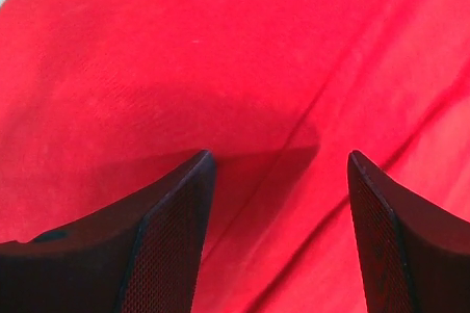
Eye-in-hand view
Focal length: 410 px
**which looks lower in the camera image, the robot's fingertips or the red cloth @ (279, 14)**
the robot's fingertips

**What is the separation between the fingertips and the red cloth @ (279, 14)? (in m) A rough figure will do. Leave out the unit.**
0.05

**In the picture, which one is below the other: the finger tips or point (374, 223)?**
point (374, 223)

